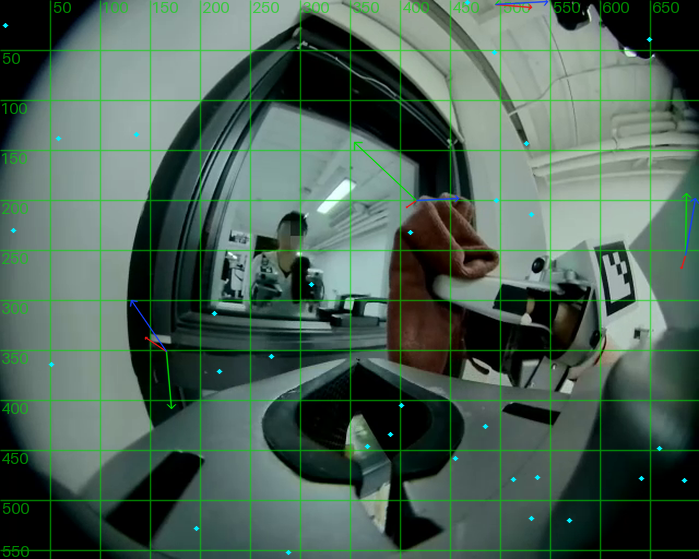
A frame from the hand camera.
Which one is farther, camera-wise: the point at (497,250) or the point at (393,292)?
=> The point at (497,250) sits farther back.
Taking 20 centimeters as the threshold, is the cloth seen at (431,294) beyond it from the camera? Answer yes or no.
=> no
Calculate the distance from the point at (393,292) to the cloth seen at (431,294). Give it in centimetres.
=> That's roughly 3.2 centimeters.
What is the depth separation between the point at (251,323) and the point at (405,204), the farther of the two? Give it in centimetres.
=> It's 48.8 centimeters deeper.
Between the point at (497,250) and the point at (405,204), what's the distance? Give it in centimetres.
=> I get 45.2 centimeters.
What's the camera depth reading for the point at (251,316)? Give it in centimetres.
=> About 30.7 centimeters from the camera.
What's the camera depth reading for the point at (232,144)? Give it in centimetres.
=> Approximately 22.7 centimeters.
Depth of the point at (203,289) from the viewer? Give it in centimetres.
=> 27.5 centimeters or so.
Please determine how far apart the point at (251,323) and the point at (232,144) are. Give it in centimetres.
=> Looks like 34.5 centimeters.
